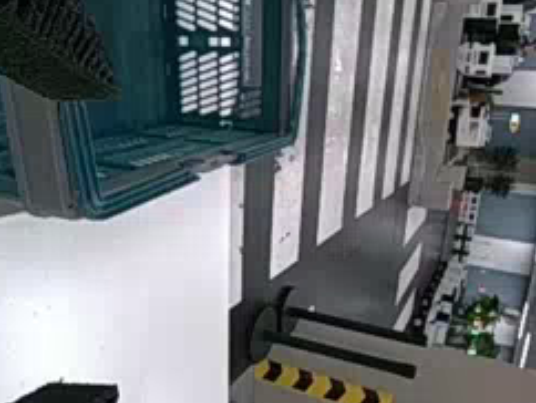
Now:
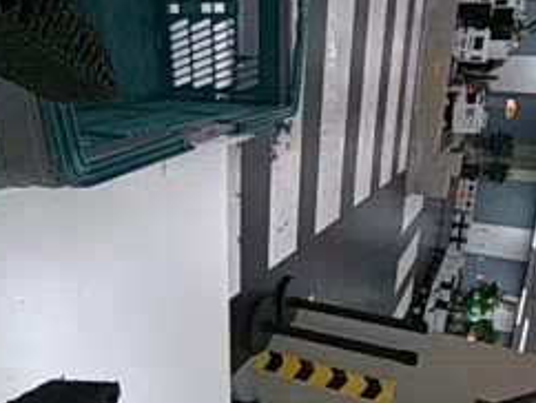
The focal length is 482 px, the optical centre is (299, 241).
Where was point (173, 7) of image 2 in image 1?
[183, 40]
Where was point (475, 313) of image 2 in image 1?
[476, 326]
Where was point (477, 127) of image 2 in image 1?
[481, 140]
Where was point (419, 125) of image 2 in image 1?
[423, 135]
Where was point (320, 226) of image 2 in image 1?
[321, 237]
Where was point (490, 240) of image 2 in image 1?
[493, 253]
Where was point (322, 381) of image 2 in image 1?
[320, 392]
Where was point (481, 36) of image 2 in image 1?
[486, 51]
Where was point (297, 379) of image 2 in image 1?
[296, 389]
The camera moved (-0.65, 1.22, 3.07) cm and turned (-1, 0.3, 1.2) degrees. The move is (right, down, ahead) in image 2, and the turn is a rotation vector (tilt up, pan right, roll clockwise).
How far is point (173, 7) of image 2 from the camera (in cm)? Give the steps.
Match in image 1: (183, 40)
Lens distortion: small
Corrected for the turn = (183, 40) rotated by (1, -0.3, -1.2) degrees = (175, 32)
Shift in y = 32 - 7 = 25 px
Pixels from centre = 32 - 241 = -209 px
Depth = (focal length * move down - pixels from centre * move ahead) / shift = (482 * 1.22 - (-209) * 3.07) / 25 = (588.04 - (-641.63)) / 25 = 1229.67 / 25 = 49.2 cm
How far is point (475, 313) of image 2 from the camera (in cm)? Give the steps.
Match in image 1: (476, 326)
Lens distortion: small
Corrected for the turn = (476, 326) rotated by (1, -0.3, -1.2) degrees = (474, 314)
Shift in x = 474 - 475 = -1 px, too small to triangulate
Estimated depth ~ 1060.3 cm
